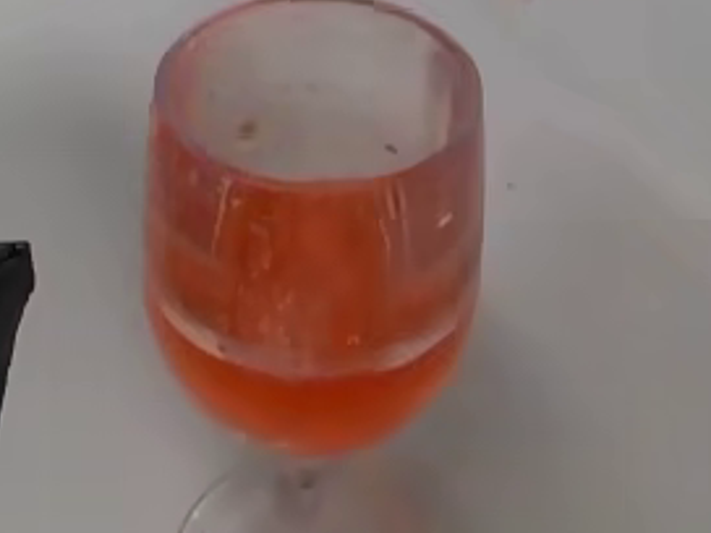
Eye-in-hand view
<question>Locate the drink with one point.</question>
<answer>(307, 312)</answer>
